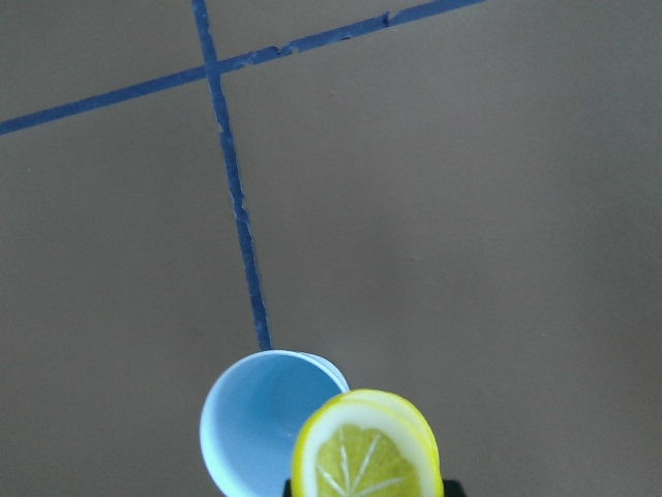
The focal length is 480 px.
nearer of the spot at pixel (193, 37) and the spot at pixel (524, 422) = spot at pixel (524, 422)
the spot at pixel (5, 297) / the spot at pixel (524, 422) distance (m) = 0.365
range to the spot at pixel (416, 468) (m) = 0.126
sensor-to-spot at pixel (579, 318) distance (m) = 0.297
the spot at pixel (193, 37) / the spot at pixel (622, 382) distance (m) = 0.368
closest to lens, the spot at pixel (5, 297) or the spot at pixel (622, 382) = spot at pixel (622, 382)
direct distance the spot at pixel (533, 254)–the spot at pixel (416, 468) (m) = 0.214
